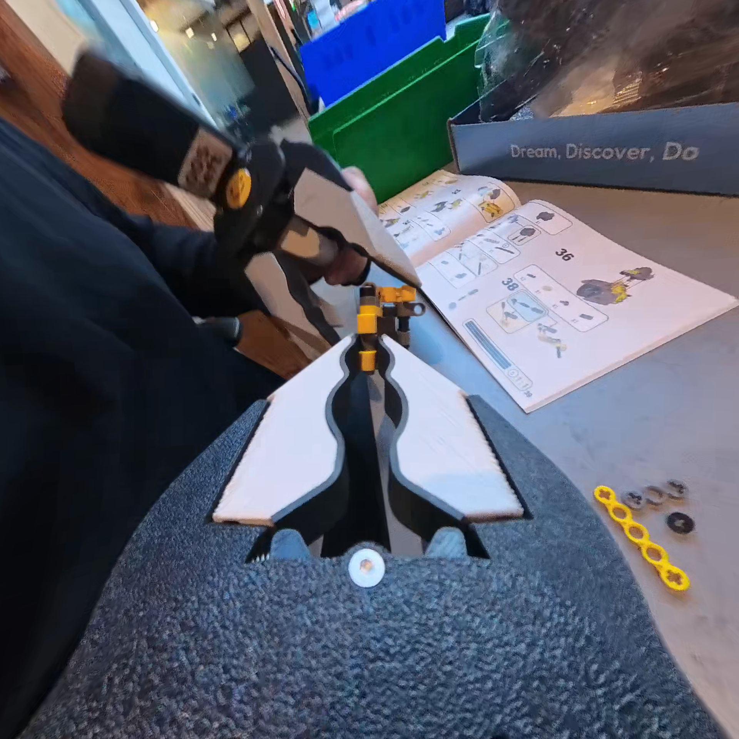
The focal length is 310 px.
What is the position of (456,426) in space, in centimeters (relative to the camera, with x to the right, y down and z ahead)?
(2.4, 1.6, 8.6)

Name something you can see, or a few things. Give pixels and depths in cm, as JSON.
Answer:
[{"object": "yellow beam", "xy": [639, 535], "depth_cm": 12.7}, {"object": "dark box", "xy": [599, 152], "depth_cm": 25.0}, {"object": "open instruction booklet", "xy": [560, 311], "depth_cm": 20.6}, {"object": "assembly", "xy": [366, 320], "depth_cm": 13.2}]

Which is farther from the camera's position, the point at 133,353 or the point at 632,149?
the point at 632,149

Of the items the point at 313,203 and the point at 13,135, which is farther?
the point at 13,135

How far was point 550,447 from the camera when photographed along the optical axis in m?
0.160

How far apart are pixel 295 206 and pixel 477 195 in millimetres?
209

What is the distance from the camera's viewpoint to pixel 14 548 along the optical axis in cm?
12.7

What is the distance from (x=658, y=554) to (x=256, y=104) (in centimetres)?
647.2

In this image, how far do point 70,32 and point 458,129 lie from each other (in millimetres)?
795

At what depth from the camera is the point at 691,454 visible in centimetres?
13.6

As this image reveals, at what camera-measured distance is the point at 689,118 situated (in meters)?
0.199

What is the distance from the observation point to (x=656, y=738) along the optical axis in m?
0.036

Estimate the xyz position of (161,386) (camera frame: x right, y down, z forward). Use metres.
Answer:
(-0.136, 0.011, 0.203)

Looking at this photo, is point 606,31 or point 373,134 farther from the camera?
point 373,134

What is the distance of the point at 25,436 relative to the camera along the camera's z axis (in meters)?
0.141

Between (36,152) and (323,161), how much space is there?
24.8 centimetres

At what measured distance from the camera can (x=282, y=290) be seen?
0.615 ft

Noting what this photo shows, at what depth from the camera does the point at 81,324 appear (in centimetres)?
18.3
